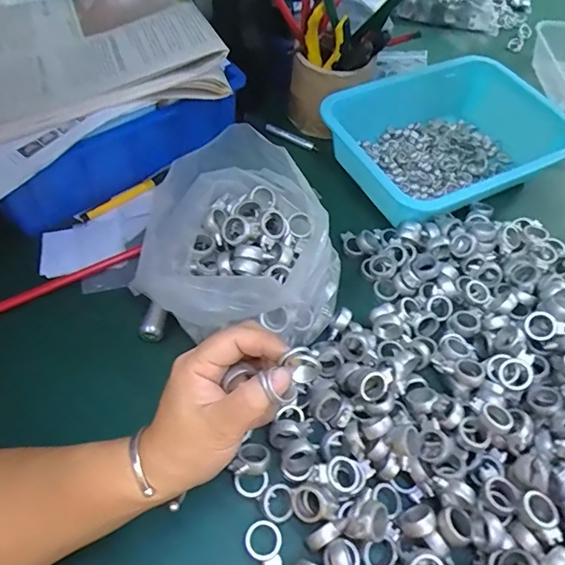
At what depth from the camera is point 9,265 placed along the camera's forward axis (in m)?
0.526

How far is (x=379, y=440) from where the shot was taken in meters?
0.372

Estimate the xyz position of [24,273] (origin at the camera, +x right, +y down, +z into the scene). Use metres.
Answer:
(-0.296, -0.011, 0.542)

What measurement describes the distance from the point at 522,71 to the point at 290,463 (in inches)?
27.77

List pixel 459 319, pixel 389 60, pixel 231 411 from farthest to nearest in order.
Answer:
pixel 389 60 → pixel 459 319 → pixel 231 411

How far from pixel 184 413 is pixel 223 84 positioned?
1.144 feet

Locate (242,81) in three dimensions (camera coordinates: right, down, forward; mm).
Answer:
(-46, -229, 541)

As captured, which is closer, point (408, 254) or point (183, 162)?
point (183, 162)

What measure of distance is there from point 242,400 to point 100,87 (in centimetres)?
35.1

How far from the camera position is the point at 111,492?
0.944 feet

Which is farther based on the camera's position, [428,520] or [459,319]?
[459,319]

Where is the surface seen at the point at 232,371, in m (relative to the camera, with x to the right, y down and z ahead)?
(-0.031, 0.055, 0.294)

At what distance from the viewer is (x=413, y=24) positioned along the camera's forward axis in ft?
2.575

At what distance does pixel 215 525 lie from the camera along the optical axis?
0.351 metres

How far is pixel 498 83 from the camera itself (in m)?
0.594

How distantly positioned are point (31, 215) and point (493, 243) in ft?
1.544

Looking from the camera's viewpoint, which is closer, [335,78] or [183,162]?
[183,162]

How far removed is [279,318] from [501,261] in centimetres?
25.7

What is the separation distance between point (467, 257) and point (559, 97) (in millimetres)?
348

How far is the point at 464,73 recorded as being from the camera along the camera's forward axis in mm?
597

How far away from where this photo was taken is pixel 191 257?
0.410 m

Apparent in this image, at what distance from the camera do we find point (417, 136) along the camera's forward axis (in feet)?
1.966

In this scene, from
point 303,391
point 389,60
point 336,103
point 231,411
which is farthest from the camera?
point 389,60
